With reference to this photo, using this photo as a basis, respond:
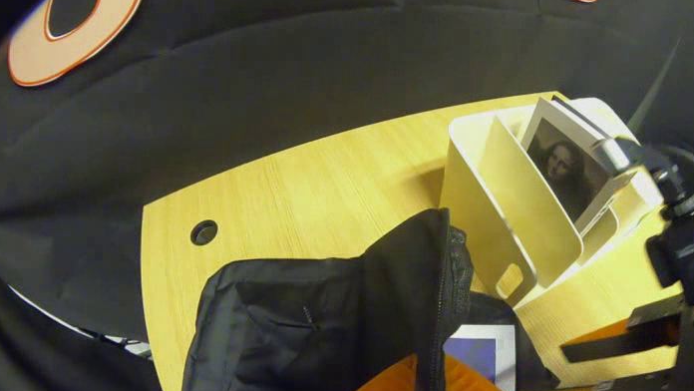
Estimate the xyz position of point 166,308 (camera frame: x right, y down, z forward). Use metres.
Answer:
(-0.327, 0.200, 0.457)

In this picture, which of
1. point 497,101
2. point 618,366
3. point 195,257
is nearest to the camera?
point 618,366

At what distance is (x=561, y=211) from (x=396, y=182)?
30.7cm

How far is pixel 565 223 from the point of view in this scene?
1.041ft

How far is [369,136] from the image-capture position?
2.188ft

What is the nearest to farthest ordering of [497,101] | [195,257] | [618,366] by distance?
[618,366]
[195,257]
[497,101]

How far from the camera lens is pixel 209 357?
31.8 cm

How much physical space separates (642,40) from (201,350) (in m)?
1.296

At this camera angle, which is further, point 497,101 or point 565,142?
point 497,101

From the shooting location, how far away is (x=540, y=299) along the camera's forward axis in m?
0.387

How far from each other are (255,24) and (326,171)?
336 mm

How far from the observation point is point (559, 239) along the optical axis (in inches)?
13.17

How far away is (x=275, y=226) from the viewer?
53.6cm

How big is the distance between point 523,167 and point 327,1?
0.388 meters

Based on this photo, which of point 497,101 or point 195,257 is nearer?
point 195,257

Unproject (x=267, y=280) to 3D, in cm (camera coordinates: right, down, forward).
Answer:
(-10.8, 12.2, 39.7)

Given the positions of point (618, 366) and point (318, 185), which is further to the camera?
point (318, 185)

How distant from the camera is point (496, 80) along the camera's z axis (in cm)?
63.4

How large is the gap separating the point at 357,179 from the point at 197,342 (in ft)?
1.338

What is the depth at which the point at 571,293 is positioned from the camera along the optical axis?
0.383 m

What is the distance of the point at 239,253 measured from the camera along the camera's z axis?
0.508 meters

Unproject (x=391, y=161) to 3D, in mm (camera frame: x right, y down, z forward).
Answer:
(84, -76, 610)

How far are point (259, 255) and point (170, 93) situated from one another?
33.6 cm
